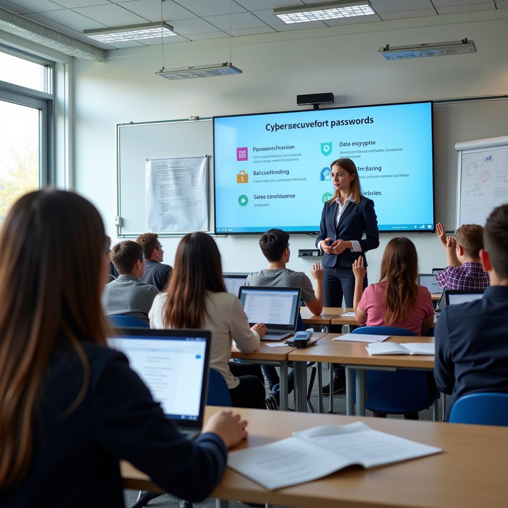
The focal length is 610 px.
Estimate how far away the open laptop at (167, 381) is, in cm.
158.8
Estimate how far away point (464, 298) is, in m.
3.311
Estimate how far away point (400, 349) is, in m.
2.737
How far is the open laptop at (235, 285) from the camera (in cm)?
463.7
